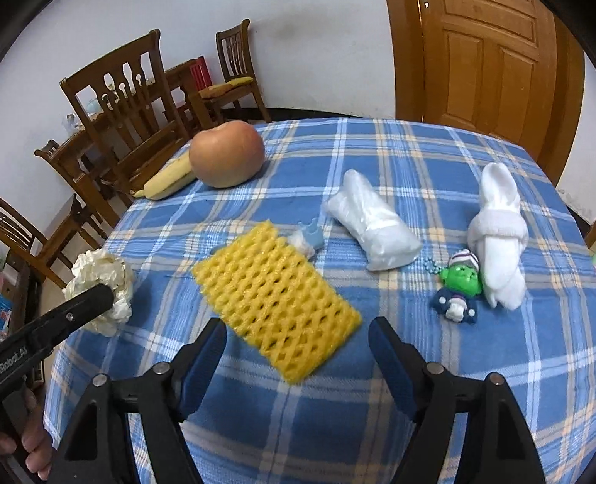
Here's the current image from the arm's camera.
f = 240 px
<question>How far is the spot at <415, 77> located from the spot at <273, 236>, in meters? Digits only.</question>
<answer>1.34</answer>
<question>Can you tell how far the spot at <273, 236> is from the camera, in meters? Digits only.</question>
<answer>0.14</answer>
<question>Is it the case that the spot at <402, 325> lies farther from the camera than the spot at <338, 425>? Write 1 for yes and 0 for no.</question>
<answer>1</answer>
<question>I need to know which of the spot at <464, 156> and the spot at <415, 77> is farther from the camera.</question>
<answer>spot at <415, 77></answer>
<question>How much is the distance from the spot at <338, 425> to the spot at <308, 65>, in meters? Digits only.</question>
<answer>1.64</answer>
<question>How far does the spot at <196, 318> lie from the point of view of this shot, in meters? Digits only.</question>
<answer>0.14</answer>
